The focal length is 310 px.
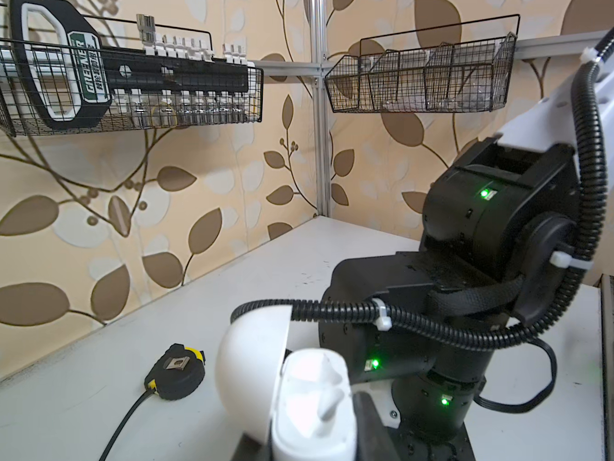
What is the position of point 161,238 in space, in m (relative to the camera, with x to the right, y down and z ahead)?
(-0.309, 0.017, 0.661)

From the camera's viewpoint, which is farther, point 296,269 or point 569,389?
point 296,269

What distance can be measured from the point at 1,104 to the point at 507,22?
81.3 centimetres

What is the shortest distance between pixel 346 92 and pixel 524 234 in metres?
0.786

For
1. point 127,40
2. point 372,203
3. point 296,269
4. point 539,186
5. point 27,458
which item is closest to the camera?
point 539,186

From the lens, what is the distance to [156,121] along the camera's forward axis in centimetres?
46.1

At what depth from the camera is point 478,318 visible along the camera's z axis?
176 mm

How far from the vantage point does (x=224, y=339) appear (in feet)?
0.284

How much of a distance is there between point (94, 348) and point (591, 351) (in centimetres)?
79.3

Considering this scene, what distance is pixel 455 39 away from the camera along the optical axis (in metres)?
0.669

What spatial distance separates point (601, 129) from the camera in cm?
15.5

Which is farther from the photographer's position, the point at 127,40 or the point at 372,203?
the point at 372,203

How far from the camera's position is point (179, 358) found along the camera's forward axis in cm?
44.8

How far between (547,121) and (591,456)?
361 millimetres

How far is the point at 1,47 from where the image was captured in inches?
12.87

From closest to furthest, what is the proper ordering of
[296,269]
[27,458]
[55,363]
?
[27,458]
[55,363]
[296,269]

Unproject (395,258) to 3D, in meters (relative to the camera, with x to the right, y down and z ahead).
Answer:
(0.058, 0.017, 0.197)

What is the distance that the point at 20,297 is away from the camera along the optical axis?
505 millimetres

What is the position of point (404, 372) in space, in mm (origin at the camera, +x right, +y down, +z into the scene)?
(57, 77, 176)

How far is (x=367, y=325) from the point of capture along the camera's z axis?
16.2 cm

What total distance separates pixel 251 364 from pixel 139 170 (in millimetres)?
626

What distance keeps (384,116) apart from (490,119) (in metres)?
0.263

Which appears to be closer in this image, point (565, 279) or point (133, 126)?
point (565, 279)
